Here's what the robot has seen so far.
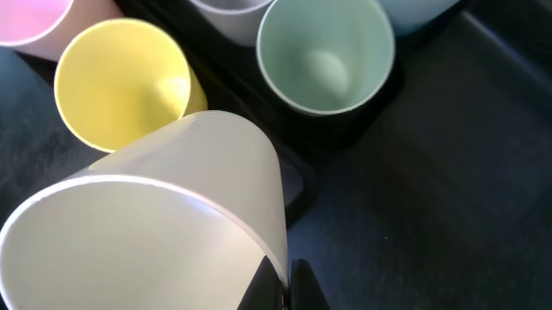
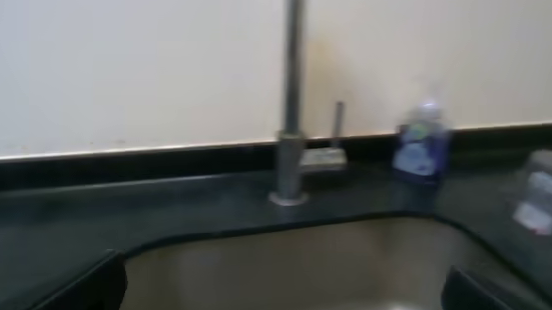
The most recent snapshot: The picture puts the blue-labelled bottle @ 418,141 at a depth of 47.3 centimeters.
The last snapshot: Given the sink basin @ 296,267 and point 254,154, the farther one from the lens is point 254,154.
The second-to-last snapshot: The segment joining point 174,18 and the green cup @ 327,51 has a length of 12.7 centimeters.
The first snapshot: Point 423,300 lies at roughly 25.2 centimeters from the camera.
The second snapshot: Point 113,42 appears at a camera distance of 42.6 centimeters.
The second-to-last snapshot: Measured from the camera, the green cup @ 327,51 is 25.2 centimeters away.
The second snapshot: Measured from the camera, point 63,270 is 32.8 centimeters away.
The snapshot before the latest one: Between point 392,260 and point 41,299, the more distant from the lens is point 392,260.
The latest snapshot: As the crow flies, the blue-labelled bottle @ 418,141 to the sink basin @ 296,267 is 25.1 centimeters.
